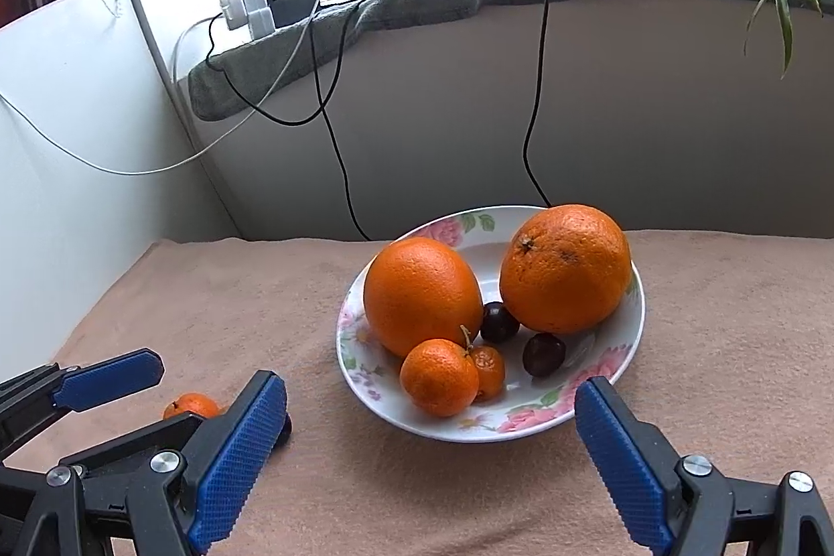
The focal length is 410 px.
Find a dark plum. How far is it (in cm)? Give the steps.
Position in the image: (545, 351)
Edges: (522, 355), (565, 355)
Apparent size = 565 - 522 = 43 px
Real size ≈ 2.2 cm
Distance = focal length · real size / apparent size = 410 · 2.2 / 43 = 21.0 cm
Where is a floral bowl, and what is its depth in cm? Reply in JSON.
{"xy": [530, 405], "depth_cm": 18.5}
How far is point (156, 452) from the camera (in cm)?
9.1
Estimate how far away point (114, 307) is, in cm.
39.3
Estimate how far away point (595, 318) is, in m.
0.190
